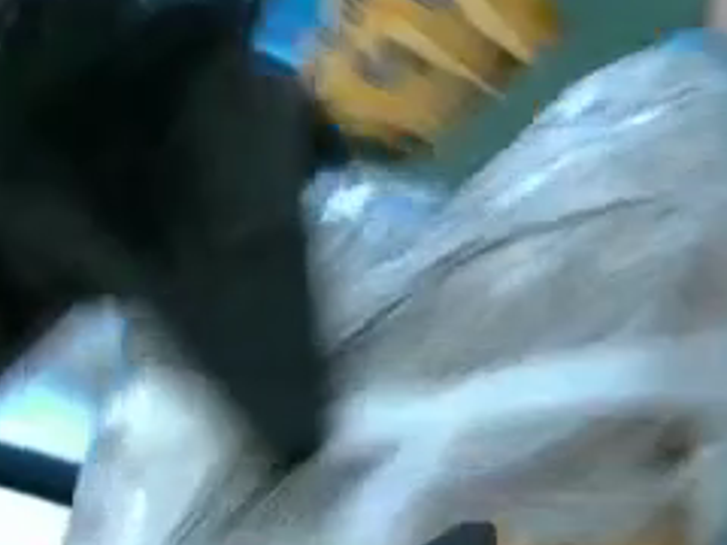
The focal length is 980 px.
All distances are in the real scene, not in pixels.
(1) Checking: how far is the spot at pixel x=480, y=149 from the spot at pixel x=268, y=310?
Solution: Roughly 318 mm.
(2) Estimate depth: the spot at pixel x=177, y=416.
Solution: Roughly 183 mm.
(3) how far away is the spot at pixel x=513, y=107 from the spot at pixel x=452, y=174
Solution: Roughly 58 mm.
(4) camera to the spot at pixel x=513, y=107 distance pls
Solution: Roughly 448 mm.
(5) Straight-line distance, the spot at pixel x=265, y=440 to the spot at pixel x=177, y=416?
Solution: Roughly 24 mm.
